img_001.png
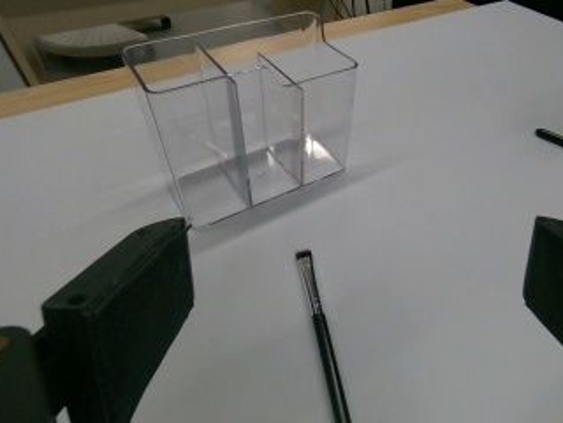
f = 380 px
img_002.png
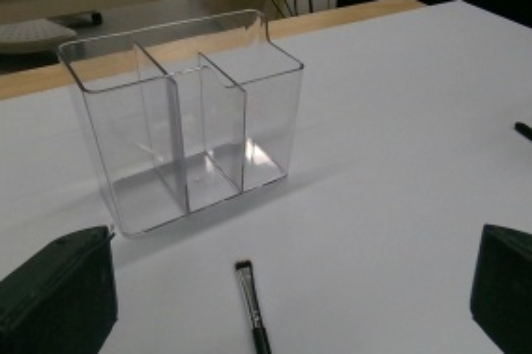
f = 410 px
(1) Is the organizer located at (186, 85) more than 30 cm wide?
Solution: No.
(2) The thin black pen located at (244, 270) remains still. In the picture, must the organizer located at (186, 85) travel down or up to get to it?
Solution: down
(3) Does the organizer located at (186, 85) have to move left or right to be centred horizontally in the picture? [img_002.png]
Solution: right
